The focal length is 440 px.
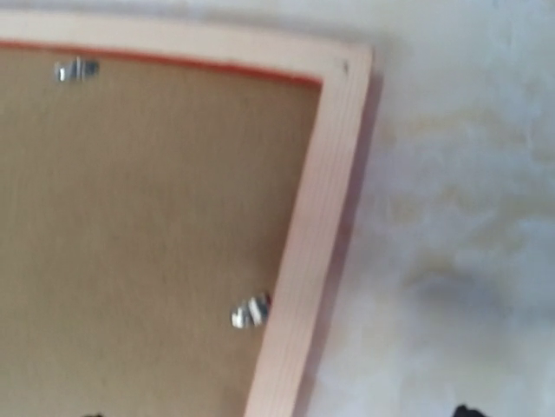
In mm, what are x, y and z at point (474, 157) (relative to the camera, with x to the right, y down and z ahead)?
(77, -20, 160)

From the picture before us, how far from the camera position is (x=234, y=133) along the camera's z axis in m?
0.166

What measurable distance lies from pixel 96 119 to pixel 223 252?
78 mm

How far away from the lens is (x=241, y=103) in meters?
0.167

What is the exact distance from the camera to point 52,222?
0.173m

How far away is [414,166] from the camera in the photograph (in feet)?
0.536

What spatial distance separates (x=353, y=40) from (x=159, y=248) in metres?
0.114

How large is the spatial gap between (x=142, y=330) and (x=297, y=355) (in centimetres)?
6.1

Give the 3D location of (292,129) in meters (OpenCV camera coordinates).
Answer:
(0.007, -0.030, 0.163)

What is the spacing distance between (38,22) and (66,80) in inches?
1.29

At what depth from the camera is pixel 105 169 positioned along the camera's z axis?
0.172 m

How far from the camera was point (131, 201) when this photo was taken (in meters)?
0.169

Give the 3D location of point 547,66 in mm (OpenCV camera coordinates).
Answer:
(112, -58, 159)

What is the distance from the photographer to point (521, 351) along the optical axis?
14.8cm

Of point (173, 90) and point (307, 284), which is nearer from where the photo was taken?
point (307, 284)

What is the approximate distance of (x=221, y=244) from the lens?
16.2 cm

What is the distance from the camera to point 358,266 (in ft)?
0.533

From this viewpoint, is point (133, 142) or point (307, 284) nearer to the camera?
point (307, 284)

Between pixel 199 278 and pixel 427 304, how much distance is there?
3.34 inches

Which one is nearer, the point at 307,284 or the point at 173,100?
the point at 307,284

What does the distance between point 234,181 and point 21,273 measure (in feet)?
0.332
